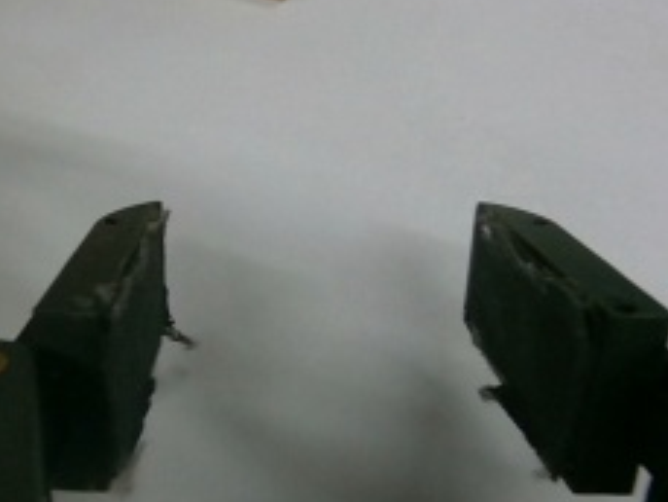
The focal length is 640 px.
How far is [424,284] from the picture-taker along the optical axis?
0.431ft

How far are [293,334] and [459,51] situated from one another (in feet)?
0.297

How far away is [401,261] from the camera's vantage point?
13.3cm

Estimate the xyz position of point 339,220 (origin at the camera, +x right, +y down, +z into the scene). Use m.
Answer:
(0.001, -0.007, 0.136)

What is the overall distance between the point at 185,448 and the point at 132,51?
0.320ft

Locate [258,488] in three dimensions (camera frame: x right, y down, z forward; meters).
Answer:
(-0.013, 0.040, 0.108)

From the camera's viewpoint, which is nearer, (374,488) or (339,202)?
(374,488)

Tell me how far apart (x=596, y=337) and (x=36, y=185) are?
0.111m

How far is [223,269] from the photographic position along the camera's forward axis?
0.414 feet

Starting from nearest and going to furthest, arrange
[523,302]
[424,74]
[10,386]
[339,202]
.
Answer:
[10,386]
[523,302]
[339,202]
[424,74]

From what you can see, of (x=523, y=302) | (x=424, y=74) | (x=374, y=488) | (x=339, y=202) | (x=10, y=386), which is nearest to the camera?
(x=10, y=386)

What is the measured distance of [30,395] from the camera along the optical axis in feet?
0.194

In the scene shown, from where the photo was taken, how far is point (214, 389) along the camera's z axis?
4.52 inches

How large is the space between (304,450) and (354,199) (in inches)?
2.12

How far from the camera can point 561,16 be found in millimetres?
178

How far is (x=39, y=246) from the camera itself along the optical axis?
123mm

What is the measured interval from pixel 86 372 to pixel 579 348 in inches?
2.15

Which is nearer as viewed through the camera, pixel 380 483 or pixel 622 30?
pixel 380 483

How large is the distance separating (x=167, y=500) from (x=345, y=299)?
0.161ft

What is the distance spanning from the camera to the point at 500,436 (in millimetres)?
118

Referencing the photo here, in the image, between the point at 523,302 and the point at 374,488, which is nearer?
the point at 523,302

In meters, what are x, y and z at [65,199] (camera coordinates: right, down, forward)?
(-0.057, -0.011, 0.129)

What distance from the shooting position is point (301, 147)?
14.4 centimetres
